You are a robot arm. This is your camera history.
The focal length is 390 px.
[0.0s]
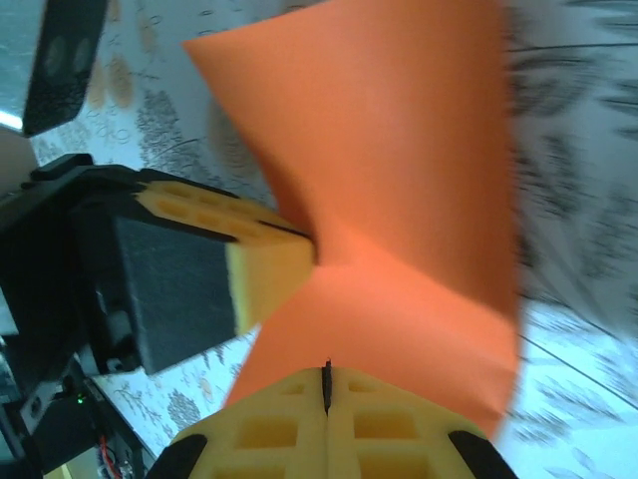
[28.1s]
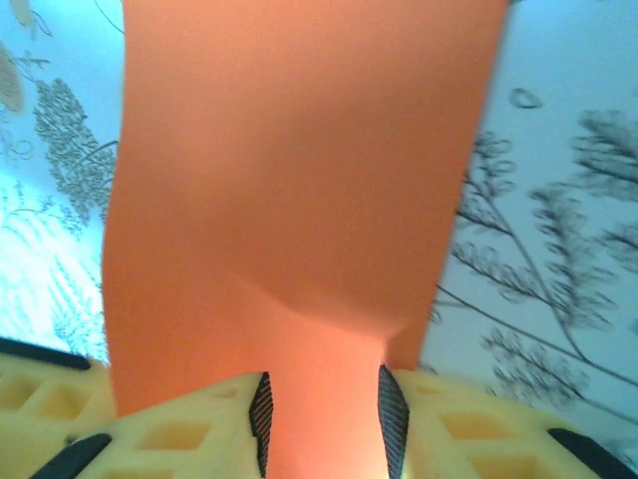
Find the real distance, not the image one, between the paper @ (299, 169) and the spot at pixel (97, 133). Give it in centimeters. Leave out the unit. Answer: 8.9
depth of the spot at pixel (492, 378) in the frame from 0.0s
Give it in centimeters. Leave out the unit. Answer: 11.6
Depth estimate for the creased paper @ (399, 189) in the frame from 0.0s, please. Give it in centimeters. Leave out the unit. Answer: 12.1
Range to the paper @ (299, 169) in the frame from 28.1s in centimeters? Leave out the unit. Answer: 9.0
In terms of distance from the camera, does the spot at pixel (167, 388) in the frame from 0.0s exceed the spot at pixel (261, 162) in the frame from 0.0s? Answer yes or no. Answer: yes
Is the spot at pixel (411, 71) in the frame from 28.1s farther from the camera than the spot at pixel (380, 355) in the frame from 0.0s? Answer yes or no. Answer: no
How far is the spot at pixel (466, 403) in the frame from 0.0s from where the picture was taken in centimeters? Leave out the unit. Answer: 12.4
